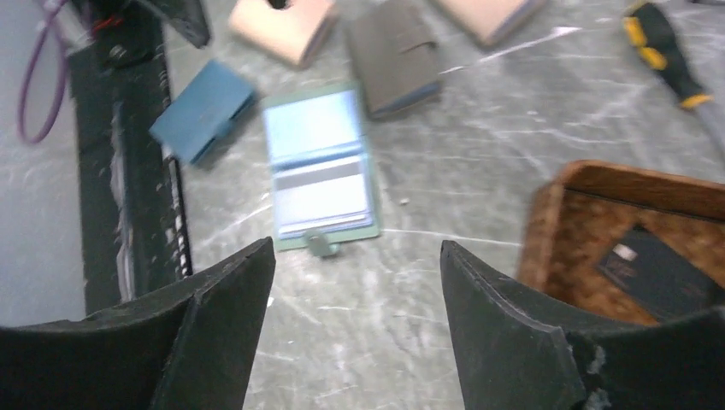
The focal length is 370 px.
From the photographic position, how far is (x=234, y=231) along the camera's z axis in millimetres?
375

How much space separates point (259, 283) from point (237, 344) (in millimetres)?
25

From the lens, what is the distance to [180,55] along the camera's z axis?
439 millimetres

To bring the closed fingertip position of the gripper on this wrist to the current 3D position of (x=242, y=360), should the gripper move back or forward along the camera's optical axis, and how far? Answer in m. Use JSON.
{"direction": "back", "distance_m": 0.034}

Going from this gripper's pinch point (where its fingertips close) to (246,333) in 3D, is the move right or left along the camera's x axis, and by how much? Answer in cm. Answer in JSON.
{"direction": "left", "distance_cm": 3.3}

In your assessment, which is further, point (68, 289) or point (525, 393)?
point (68, 289)

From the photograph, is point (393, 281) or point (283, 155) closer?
point (393, 281)

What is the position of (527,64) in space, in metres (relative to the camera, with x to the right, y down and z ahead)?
(0.154, -0.134, 0.357)

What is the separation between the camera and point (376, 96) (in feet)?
1.182

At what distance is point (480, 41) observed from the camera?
372 millimetres

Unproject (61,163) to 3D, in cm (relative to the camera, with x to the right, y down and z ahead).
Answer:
(-36.1, -4.7, 43.1)

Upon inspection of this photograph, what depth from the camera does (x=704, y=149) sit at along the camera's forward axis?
31.2cm

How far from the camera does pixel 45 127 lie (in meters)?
0.449

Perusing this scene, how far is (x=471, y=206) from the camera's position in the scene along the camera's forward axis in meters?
0.337

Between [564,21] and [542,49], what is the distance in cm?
3.6

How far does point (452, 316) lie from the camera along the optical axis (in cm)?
12.9

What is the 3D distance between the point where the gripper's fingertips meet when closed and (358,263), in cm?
19.9

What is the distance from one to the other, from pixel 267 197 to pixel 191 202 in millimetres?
87

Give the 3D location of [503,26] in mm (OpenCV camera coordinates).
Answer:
(130, -170, 355)

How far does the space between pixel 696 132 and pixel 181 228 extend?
0.491 meters

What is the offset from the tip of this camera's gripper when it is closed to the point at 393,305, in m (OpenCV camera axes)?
(0.028, 0.072, 0.181)

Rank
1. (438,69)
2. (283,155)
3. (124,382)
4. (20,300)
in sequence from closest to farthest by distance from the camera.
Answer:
(124,382)
(438,69)
(283,155)
(20,300)

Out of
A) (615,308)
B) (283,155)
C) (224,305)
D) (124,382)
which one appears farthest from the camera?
(283,155)

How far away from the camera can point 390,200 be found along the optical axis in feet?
1.157

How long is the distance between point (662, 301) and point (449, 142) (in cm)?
21.6

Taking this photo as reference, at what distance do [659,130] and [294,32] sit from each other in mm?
359

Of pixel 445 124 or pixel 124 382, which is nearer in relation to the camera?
pixel 124 382
